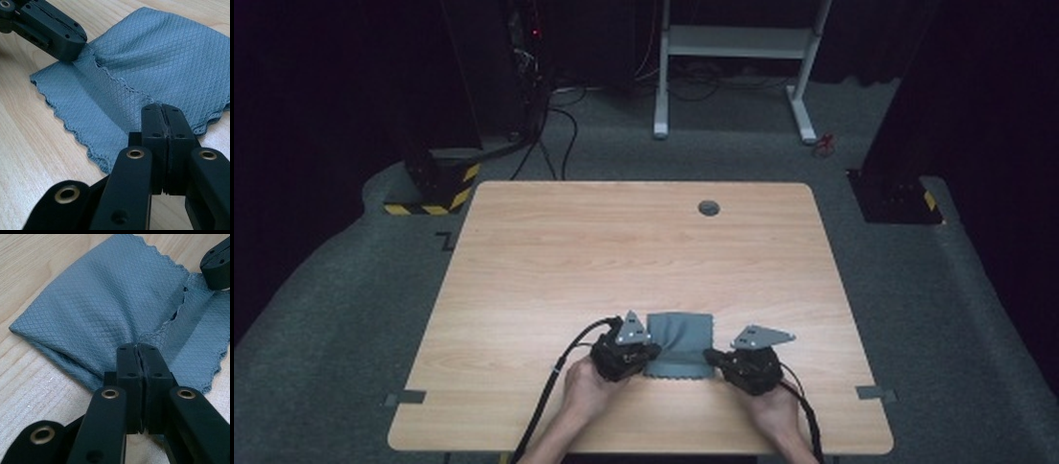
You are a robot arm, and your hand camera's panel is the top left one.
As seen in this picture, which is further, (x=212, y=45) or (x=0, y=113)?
(x=0, y=113)

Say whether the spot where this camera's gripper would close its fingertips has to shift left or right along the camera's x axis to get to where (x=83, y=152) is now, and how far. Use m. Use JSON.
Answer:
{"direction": "left", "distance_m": 0.041}

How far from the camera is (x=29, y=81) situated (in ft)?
0.58

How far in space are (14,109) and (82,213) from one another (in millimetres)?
130

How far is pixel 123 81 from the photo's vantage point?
0.432 ft

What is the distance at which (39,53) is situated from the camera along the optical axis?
19.4 centimetres

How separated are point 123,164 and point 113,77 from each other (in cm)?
7.8

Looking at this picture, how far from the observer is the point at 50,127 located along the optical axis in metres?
0.14

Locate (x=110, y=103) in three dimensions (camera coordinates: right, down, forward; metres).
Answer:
(-0.002, -0.007, 0.126)

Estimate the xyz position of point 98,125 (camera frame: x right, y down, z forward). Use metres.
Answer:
(-0.009, 0.006, 0.122)

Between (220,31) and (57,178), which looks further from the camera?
(220,31)

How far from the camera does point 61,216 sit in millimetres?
52

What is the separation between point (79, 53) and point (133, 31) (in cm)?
4.7

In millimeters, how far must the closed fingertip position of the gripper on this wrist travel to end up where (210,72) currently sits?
47

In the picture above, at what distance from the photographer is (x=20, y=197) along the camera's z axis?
122 mm

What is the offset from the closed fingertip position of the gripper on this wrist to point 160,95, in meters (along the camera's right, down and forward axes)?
(0.003, -0.018, 0.011)

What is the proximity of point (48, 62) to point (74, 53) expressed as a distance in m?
0.05

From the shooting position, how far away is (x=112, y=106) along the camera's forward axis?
0.12 m

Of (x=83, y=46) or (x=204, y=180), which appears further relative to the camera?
(x=83, y=46)

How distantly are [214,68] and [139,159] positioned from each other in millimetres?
85

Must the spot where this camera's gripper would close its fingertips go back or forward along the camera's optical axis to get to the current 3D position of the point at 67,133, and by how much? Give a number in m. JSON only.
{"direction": "forward", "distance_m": 0.023}

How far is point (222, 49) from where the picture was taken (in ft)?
0.41

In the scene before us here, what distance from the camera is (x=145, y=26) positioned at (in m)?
0.16

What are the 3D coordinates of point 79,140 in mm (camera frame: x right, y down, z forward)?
(-19, 15, 123)

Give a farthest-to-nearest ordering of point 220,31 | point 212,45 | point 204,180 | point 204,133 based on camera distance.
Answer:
point 220,31 → point 212,45 → point 204,133 → point 204,180

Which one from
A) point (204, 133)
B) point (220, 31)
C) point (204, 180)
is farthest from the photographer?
point (220, 31)

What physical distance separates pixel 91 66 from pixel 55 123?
4.5 centimetres
